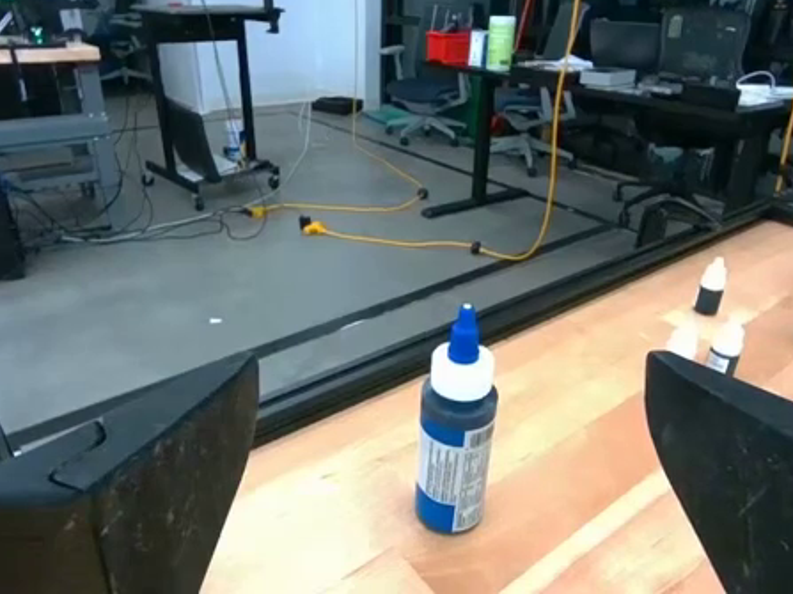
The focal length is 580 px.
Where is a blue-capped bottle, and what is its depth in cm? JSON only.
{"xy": [458, 392], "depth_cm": 24.4}
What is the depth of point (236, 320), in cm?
199.5
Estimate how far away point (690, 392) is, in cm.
9.1
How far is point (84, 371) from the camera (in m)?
1.703
